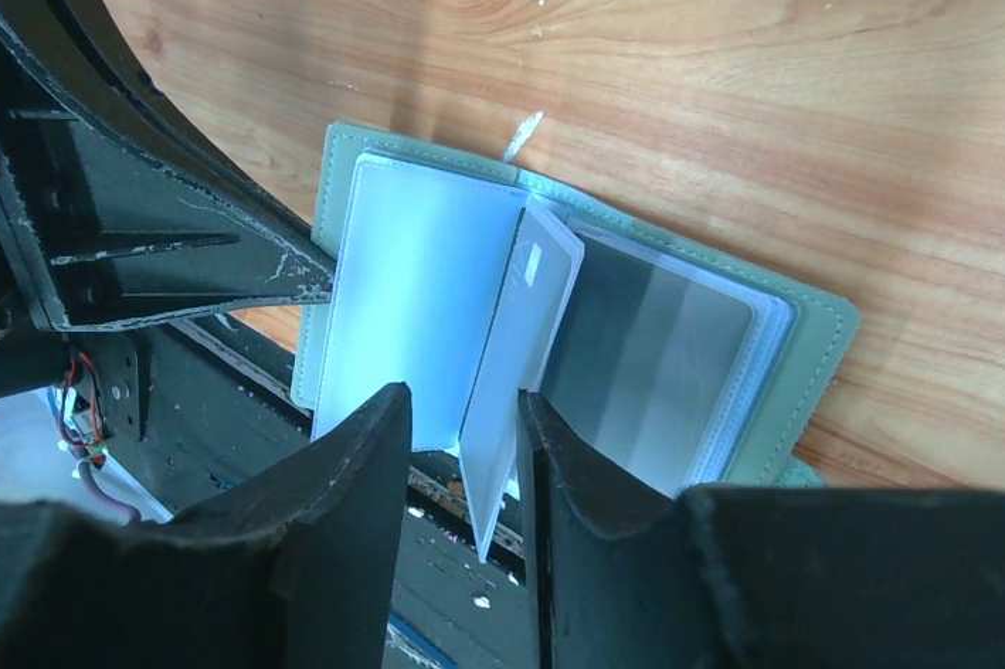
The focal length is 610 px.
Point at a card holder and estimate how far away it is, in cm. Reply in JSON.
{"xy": [785, 322], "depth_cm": 14.6}
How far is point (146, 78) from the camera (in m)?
0.176
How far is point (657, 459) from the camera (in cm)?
17.1
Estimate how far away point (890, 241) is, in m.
0.136
